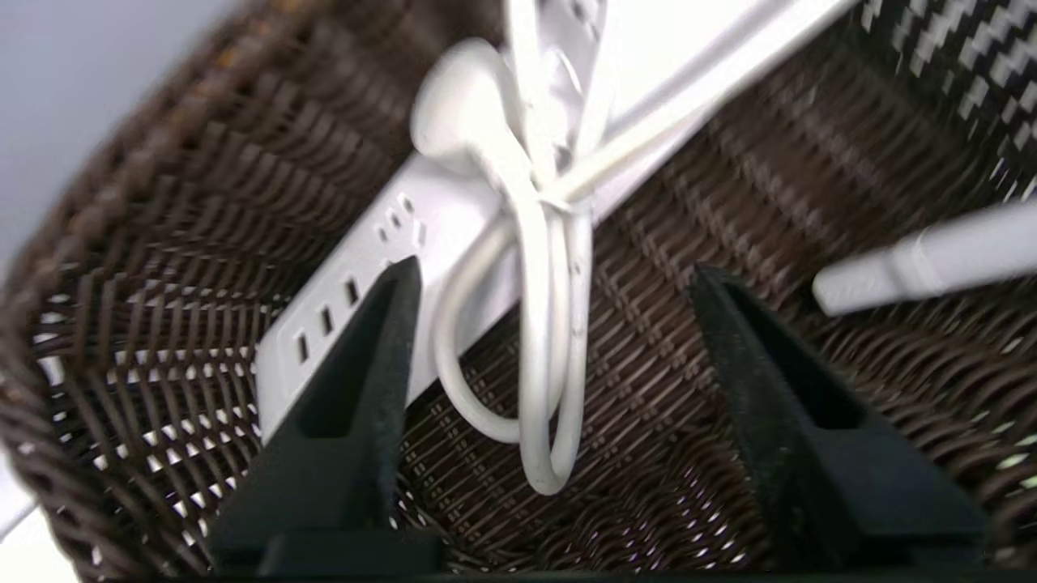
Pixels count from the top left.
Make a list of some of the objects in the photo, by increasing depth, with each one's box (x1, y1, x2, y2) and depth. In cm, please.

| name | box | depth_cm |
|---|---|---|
| white plastic tube | [813, 202, 1037, 316] | 12.4 |
| brown wicker basket | [0, 0, 1037, 579] | 15.8 |

